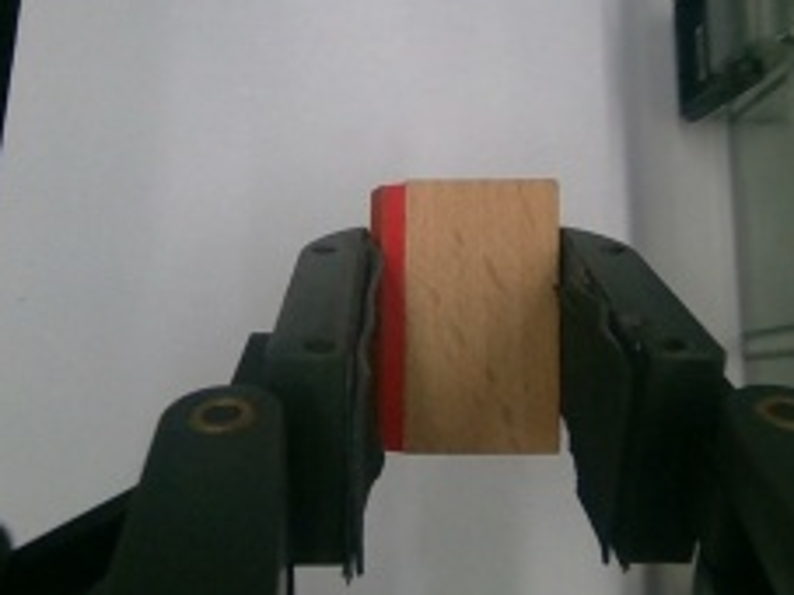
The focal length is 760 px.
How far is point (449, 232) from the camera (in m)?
0.085
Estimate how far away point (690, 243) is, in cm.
15.4
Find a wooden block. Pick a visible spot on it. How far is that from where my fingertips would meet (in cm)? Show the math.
Where the fingertips would meet: pixel (457, 285), depth ≈ 11.2 cm
Wooden block: pixel (463, 232), depth ≈ 8.5 cm
Forward = object depth − fingertip depth = 8.5 − 11.2 = -2.7 cm
Right of the fingertips ≈ -0.1 cm
Down from the fingertips ≈ -0.7 cm
Total distance = √(forward² + right² + down²) = √((-2.7)² + (-0.1)² + (-0.7)²) = 2.8 cm
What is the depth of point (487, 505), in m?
0.143
